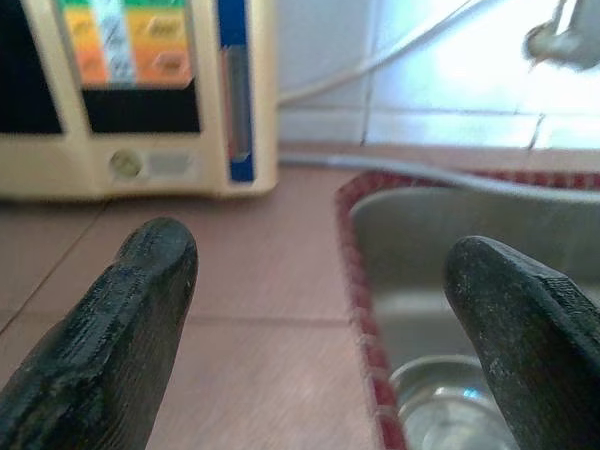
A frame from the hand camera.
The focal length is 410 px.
which nearer the surface at (89, 229) or the surface at (241, 60) - The surface at (241, 60).
which farther the surface at (80, 188) or the surface at (305, 40) - The surface at (305, 40).
the surface at (263, 333) camera depth - 21.4 centimetres.
distance between the surface at (241, 60) and the surface at (263, 333) - 16.2 centimetres.
direct distance the surface at (468, 58)–the surface at (80, 188) - 37.9 centimetres.
the surface at (347, 401) camera distance - 18.2 centimetres.
